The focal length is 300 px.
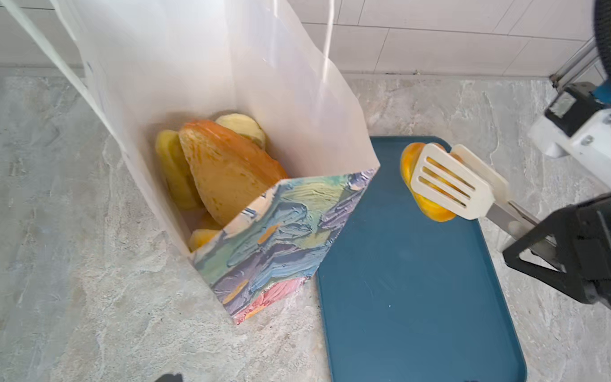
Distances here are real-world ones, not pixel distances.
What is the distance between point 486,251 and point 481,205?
0.661 feet

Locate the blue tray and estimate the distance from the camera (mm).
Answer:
(410,304), 396 mm

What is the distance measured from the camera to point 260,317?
14.70 inches

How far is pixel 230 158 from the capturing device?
27.4cm

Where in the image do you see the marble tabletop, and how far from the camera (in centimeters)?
(25, 258), 37.4 centimeters

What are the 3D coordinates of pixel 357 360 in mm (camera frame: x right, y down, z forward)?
(66, 200, 360)

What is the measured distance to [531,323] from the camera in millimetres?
411

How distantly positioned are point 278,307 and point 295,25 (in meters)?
0.297

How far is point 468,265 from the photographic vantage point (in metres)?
0.432

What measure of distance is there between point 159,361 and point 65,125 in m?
0.341

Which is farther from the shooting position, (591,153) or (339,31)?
(339,31)

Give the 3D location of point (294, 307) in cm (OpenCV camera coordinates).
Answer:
(-1.4, 14.3, 38.3)

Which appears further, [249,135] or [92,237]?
[92,237]

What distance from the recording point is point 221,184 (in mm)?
292

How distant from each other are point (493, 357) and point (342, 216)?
13.43 inches

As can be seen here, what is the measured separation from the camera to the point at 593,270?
0.605 ft

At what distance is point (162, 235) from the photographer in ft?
1.328

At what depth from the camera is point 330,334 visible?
37.0 cm

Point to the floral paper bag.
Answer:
(280,230)

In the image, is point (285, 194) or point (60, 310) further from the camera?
point (60, 310)
